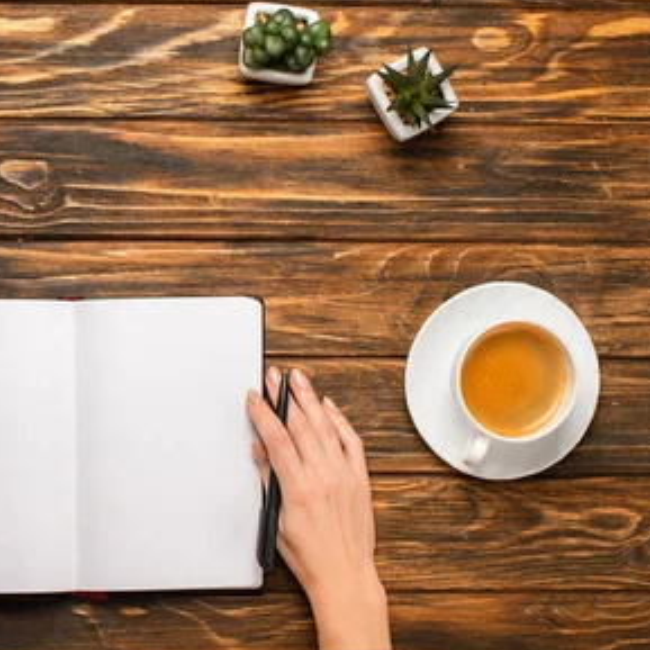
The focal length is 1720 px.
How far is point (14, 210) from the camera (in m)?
1.244
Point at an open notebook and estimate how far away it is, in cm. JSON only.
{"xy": [70, 446], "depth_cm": 122.0}
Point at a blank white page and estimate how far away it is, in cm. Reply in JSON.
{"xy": [167, 444], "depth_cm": 122.3}
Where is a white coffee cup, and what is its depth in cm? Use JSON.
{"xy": [489, 435], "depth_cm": 118.4}
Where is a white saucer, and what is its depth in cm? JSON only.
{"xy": [441, 367], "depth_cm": 122.0}
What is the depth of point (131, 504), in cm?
122.1
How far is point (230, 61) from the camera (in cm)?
125.0
